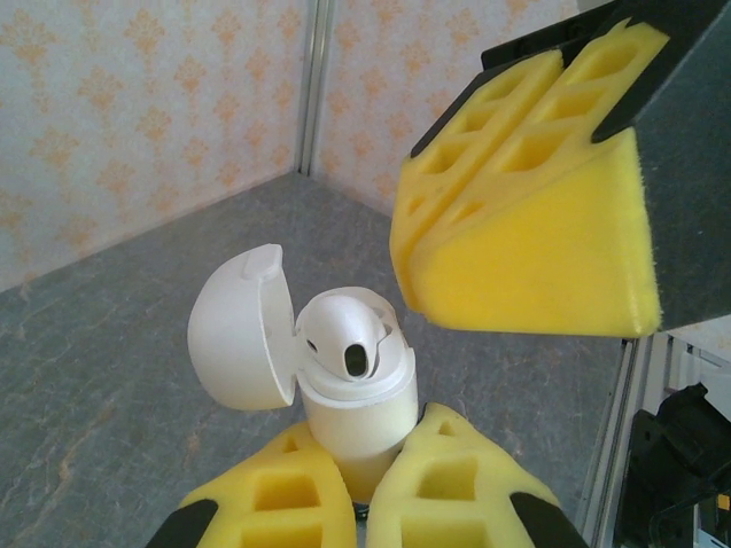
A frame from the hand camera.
Q: depth from camera for the charging case at (356, 415)
No need to be exact.
A: Its depth is about 3 inches.
Q: How far away from the viewer does point (519, 396) sit? No need to be exact.
A: About 23 inches.
Q: distance point (682, 298) and point (145, 380)
No need to be exact.
A: Around 21 inches.
Q: How far does point (682, 298) lie from the point of view of this shot? No need to be exact.
A: It's roughly 3 inches from the lens.
